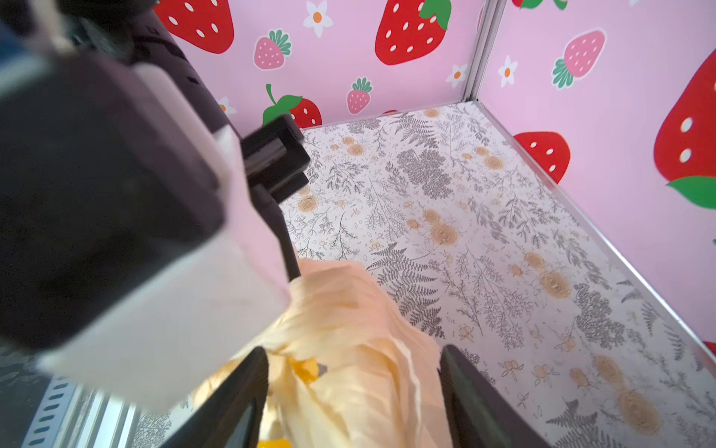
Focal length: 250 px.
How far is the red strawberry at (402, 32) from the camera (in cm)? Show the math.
True size ≈ 17.1 cm
Opposite edges: (377, 32), (445, 32)
Size in pixels = 445 - 377 = 68 px
Depth = focal length · true size / size in pixels = 250 · 17.1 / 68 = 62.9 cm
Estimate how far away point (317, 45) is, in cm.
58.4
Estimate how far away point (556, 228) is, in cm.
43.5
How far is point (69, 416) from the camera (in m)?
0.314
